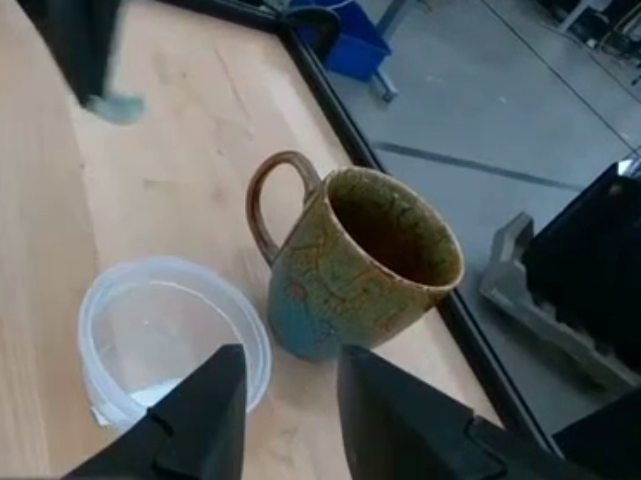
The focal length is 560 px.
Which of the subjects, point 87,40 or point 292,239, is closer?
point 87,40

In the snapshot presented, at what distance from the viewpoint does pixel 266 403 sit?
1.127ft

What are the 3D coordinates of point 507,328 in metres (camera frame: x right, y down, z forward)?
(0.676, 0.332, 2.154)

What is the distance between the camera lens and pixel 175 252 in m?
0.388

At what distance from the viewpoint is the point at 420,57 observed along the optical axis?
3.994 metres

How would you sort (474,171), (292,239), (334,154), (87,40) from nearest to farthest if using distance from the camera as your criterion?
(87,40) → (292,239) → (334,154) → (474,171)

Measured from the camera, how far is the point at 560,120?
453.4cm

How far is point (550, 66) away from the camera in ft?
17.439

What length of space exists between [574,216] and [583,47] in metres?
4.409

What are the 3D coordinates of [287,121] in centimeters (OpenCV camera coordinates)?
(-3.8, -12.7, 60.7)

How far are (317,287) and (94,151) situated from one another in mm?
219

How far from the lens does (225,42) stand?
2.179 feet

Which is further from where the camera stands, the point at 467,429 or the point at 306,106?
the point at 306,106

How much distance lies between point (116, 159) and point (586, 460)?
5.377 ft

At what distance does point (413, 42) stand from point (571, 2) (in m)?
2.488

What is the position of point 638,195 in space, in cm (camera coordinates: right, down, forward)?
(100.8, -13.7, 195.7)

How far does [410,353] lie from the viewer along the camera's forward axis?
44.9 cm

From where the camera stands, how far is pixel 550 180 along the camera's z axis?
3.544 metres

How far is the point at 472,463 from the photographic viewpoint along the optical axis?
0.063 meters

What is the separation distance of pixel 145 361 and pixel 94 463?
0.263 metres

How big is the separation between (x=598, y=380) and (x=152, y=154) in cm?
211.6

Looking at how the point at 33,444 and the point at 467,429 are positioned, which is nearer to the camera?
the point at 467,429

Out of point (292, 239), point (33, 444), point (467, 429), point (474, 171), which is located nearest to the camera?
point (467, 429)
